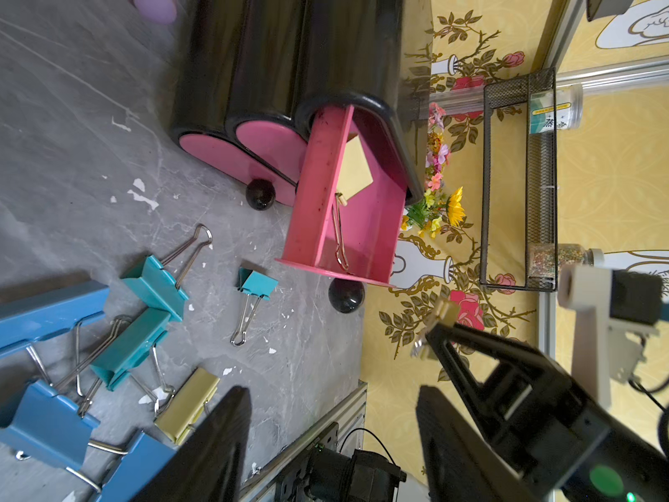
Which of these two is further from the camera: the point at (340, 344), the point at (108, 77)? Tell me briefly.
My answer is the point at (340, 344).

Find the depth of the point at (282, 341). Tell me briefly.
The camera is 39.3 centimeters from the point at (282, 341).

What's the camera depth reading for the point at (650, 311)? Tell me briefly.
I'd say 17.4 centimeters.

